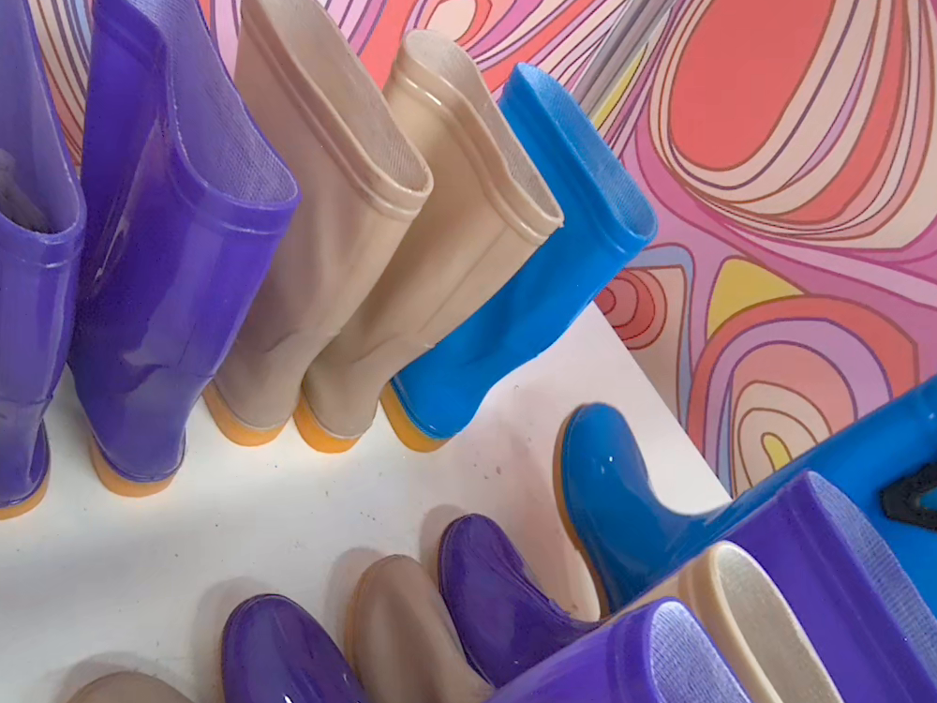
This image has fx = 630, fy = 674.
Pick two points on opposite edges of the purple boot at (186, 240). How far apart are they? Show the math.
Physical size: about 26.4 cm
Opposite edges: (171, 477), (201, 14)
Size in pixels = sqrt((201 - 171)^2 + (477 - 14)^2) = 464 px
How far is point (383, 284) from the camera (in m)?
0.427
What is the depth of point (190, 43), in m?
0.280
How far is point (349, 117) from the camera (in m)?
0.312
